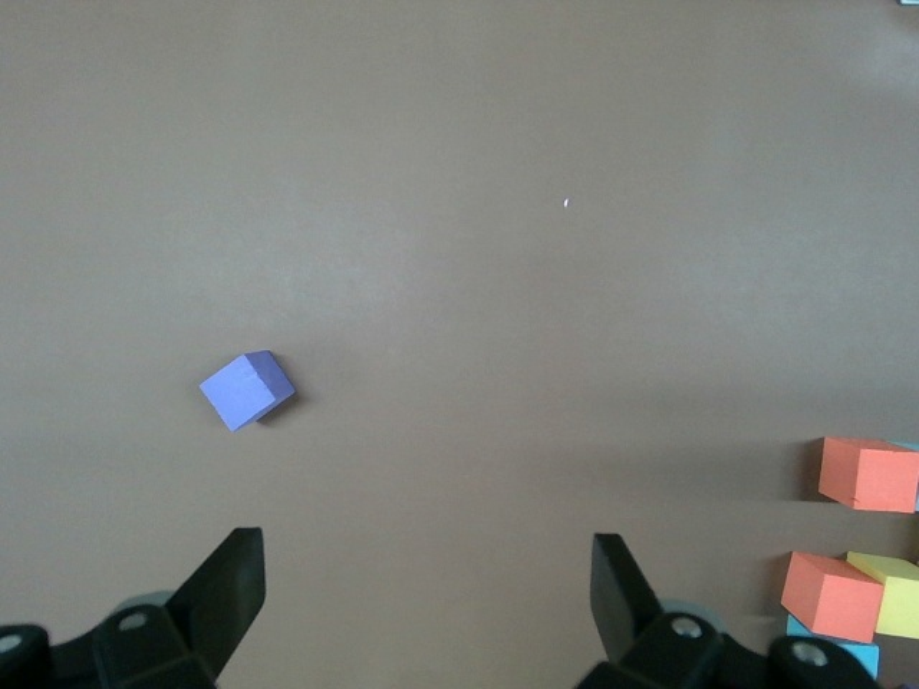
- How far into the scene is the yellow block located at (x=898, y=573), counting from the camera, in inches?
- 22.3 in.
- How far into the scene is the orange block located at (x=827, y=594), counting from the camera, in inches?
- 21.8 in.
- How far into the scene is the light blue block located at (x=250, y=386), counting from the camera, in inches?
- 22.5 in.
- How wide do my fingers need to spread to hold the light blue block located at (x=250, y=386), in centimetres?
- 7.8 cm.
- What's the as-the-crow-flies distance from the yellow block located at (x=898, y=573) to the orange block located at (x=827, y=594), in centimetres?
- 8.4 cm.
